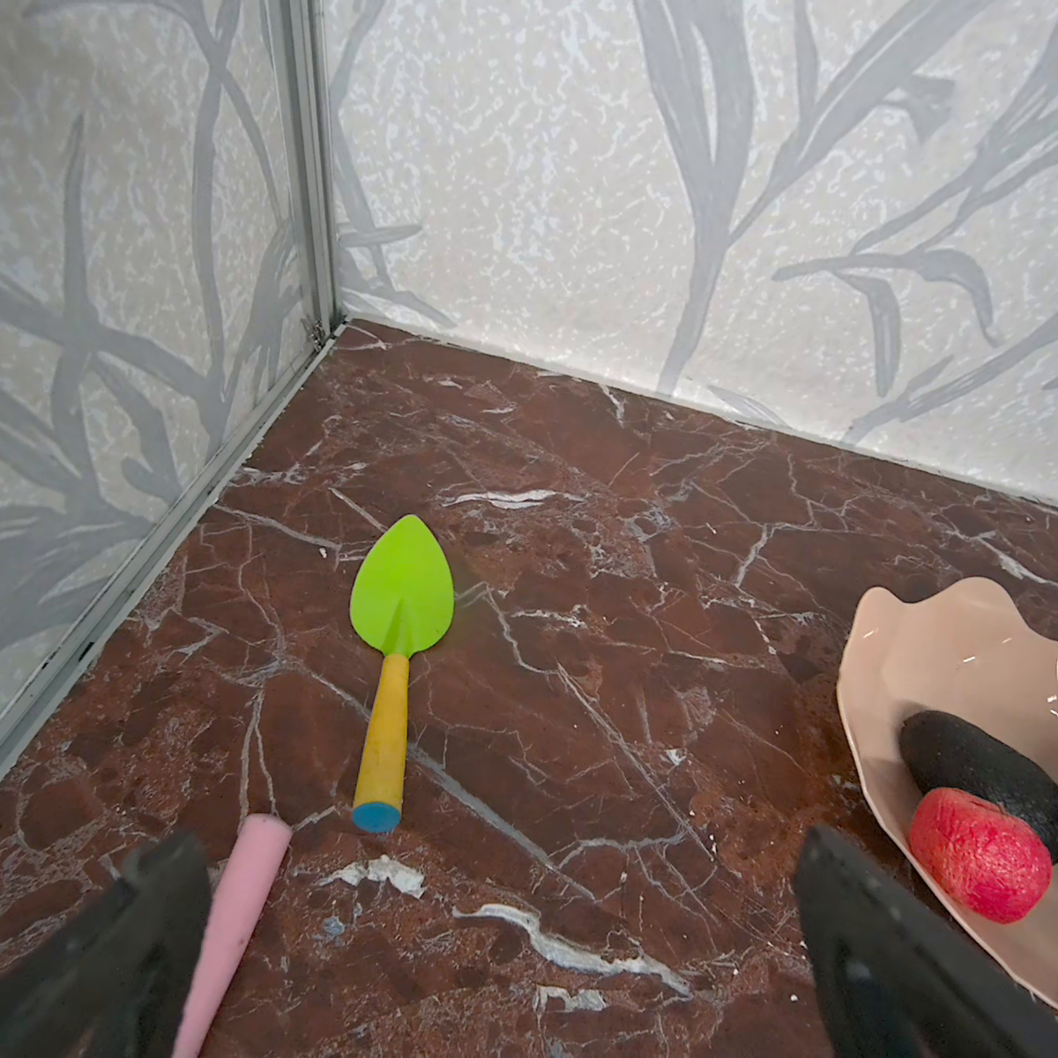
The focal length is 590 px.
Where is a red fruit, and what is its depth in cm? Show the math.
Pixel: (981, 853)
Edges: (952, 897), (1004, 812)
Span in pixels = sqrt((1004 - 952)^2 + (897 - 812)^2) = 100 px
True span: about 4.8 cm
Distance from the camera = focal length * true span / span in pixels = 590 * 4.8 / 100 = 28.3 cm
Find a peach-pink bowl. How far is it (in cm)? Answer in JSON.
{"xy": [952, 651], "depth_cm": 42.3}
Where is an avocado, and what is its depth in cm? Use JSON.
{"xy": [952, 755], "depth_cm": 35.7}
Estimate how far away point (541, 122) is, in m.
0.517
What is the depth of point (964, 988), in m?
0.062
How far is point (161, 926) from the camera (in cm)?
8.3
